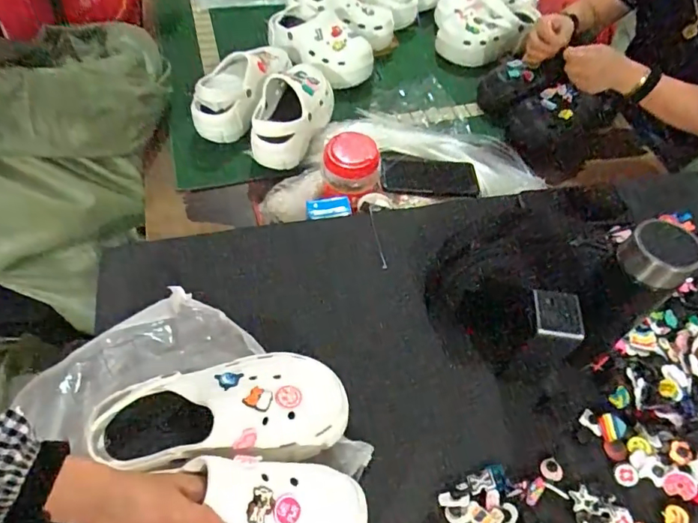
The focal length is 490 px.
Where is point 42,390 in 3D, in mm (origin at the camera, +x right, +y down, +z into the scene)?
(-320, 134, 507)

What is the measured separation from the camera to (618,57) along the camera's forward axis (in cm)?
87.2

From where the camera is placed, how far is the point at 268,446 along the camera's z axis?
1.519 feet

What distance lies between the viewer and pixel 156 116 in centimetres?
80.4

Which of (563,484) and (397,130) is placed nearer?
(563,484)

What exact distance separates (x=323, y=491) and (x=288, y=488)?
33 millimetres

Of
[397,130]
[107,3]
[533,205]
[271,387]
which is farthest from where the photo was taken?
[107,3]

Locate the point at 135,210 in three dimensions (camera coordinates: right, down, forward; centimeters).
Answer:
(-36.8, -8.7, 83.9)

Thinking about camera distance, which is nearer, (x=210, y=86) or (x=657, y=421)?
(x=657, y=421)

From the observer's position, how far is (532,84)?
0.961 metres

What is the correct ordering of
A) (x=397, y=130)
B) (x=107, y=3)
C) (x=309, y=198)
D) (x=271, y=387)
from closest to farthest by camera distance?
(x=271, y=387)
(x=309, y=198)
(x=397, y=130)
(x=107, y=3)

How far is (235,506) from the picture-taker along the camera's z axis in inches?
15.87

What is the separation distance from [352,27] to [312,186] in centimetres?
47.2

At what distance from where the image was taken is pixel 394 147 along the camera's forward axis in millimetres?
928

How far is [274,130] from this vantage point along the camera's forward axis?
823 mm

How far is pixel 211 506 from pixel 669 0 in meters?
1.241

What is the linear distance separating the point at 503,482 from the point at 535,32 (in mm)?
804

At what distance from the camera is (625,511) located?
0.506 m

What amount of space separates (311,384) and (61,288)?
0.610 metres

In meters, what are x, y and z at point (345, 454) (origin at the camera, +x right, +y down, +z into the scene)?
(-0.005, 0.202, 0.518)

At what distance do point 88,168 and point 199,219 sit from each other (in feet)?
0.619

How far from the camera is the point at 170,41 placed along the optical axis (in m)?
1.165

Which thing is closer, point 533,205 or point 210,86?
point 533,205
